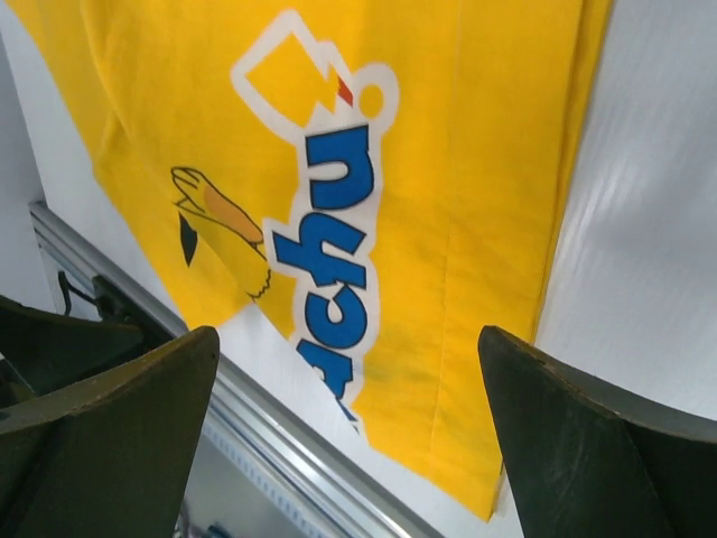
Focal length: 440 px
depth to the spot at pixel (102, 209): 0.479 m
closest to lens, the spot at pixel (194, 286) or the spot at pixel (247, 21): the spot at pixel (247, 21)
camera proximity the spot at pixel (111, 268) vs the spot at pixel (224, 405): the spot at pixel (224, 405)
